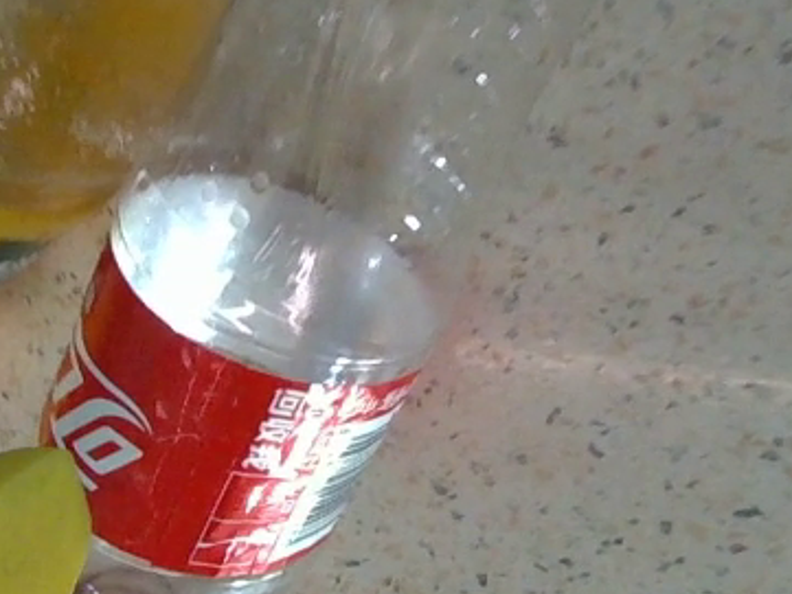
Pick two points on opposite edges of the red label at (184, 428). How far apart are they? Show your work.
Physical size ≈ 5.5 cm
Edge pixels: (58, 376), (348, 497)
Apparent size = √((348 - 58)² + (497 - 376)²) = 314 px
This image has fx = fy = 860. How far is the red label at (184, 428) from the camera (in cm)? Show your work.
Distance = focal length × physical size / apparent size = 860 × 5.5 / 314 = 15.1 cm
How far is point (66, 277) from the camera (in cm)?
21.4
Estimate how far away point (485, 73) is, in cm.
17.3
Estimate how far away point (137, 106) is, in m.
0.159
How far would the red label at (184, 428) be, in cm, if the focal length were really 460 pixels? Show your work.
Distance = focal length × physical size / apparent size = 460 × 5.5 / 314 = 8.1 cm
